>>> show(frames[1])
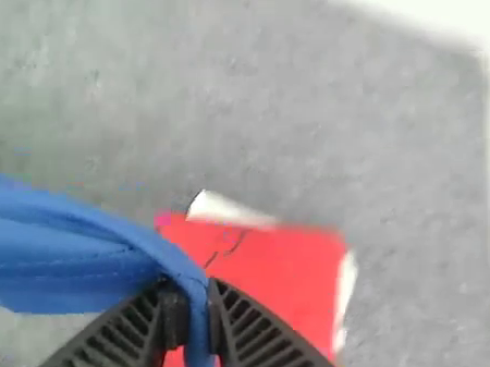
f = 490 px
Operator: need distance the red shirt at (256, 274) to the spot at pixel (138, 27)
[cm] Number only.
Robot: 22.2
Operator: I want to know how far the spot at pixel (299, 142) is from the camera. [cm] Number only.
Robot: 44.9
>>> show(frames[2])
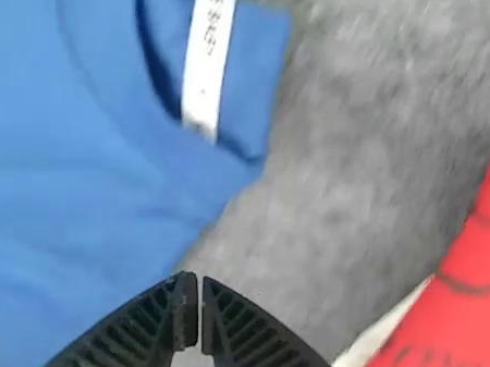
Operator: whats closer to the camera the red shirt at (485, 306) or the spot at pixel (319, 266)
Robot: red shirt at (485, 306)
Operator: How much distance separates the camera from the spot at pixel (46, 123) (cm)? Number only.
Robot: 17.0
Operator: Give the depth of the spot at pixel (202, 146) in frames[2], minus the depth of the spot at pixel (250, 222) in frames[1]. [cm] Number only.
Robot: -23.3
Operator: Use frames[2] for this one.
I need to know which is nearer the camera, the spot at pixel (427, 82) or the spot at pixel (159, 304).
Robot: spot at pixel (159, 304)
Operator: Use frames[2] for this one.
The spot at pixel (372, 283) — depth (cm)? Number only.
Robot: 19.8
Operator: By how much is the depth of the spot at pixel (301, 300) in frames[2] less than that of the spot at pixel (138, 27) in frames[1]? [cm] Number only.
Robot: 20.9
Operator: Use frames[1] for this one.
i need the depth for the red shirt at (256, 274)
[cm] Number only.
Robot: 35.9
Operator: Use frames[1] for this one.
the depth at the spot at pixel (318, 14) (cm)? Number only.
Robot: 50.4
